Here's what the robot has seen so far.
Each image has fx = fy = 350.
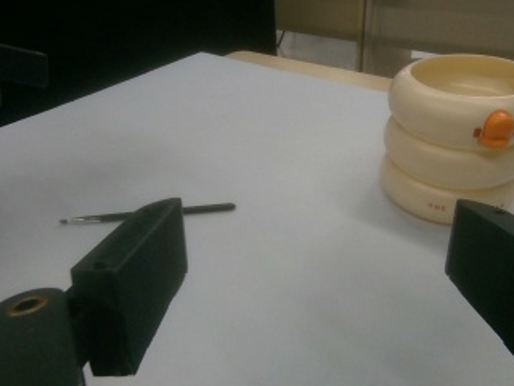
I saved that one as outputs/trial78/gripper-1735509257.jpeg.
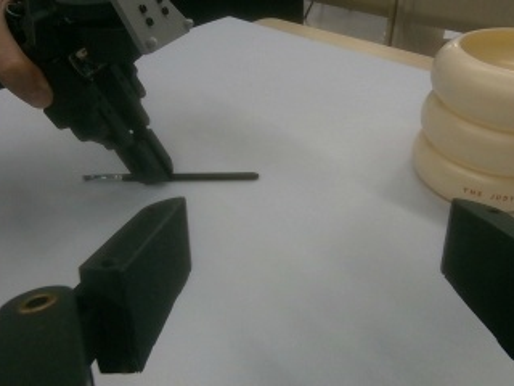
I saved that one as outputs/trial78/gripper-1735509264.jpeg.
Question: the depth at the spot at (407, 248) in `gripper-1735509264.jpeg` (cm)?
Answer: The depth is 22.1 cm.

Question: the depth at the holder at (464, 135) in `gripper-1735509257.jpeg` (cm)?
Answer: 20.1 cm.

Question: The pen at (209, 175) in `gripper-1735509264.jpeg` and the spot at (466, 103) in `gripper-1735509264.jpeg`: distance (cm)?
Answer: Around 19.1 cm, point to point.

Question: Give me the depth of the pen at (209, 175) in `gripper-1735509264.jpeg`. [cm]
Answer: The pen at (209, 175) in `gripper-1735509264.jpeg` sits about 28.9 cm away.

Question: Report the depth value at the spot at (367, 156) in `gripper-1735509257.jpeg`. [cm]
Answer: It's about 33.5 cm away.

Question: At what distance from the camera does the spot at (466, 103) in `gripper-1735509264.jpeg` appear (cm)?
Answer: 20.0 cm from the camera.

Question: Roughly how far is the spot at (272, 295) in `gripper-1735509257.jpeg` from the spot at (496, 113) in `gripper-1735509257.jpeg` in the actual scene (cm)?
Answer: It's about 17.3 cm.

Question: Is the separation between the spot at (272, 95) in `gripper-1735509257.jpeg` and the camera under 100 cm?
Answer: Yes

